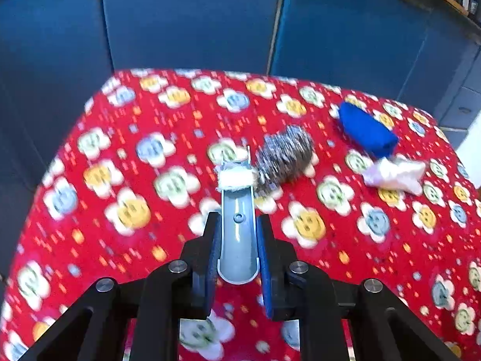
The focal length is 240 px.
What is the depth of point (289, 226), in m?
0.19
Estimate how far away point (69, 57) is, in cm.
42.7
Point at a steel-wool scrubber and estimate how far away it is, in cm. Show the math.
Position in the image: (284, 158)
Edge pixels: (265, 136), (292, 179)
Size in pixels = √((292 - 265)² + (179 - 136)²) = 51 px
Physical size ≈ 4.5 cm
Depth = focal length · physical size / size in pixels = 240 · 4.5 / 51 = 21.2 cm
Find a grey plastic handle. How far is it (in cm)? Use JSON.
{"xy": [238, 242], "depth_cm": 11.7}
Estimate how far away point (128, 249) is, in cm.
16.2
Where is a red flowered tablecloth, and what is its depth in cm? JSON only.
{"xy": [153, 242], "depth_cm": 17.0}
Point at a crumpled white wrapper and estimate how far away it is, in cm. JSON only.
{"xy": [395, 175], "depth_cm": 20.1}
